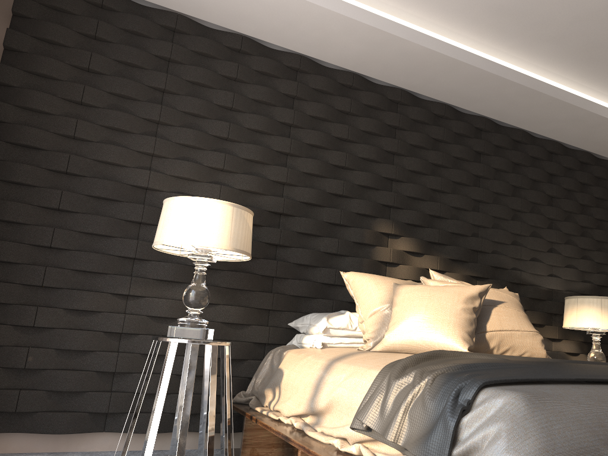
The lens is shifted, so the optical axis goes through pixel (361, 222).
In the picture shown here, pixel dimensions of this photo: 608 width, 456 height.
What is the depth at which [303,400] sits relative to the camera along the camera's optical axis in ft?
7.63

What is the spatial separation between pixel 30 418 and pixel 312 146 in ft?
7.06

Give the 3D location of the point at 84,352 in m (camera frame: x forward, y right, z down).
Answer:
(2.67, -1.42, 0.66)

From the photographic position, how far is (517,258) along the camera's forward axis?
417 cm

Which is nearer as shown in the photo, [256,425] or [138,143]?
[256,425]

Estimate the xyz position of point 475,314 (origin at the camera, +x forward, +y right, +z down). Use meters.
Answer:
(2.51, 0.55, 0.44)

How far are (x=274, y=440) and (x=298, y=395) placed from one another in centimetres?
46

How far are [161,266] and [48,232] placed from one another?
57cm

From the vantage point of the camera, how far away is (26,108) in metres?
2.72

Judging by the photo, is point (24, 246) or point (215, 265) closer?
point (24, 246)

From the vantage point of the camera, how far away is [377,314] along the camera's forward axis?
273 centimetres

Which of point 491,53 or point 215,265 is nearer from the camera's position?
point 215,265

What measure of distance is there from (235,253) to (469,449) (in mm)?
1720

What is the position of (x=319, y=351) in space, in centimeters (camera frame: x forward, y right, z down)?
(267, -21, 66)

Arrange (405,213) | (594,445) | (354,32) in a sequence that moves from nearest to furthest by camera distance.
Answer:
(594,445)
(354,32)
(405,213)

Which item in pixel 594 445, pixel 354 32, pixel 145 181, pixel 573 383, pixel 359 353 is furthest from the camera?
pixel 354 32

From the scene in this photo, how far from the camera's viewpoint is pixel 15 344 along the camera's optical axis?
2.54 m

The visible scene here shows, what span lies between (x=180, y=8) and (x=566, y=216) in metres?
3.40

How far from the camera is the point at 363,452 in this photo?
69.4 inches

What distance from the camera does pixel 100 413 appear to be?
2.67 metres

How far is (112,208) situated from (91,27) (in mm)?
1022

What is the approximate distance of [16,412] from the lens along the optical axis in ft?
8.23

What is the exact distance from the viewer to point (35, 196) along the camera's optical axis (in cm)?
267
